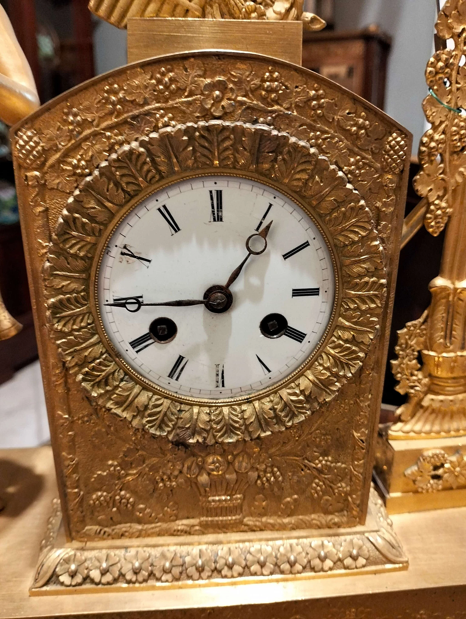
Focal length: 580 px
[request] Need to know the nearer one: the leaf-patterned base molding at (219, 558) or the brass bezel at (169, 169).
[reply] The nearer one is the brass bezel.
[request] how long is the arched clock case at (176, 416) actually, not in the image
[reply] Roughly 0.194 m.
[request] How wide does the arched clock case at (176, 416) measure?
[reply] I'd put it at 0.130 m.
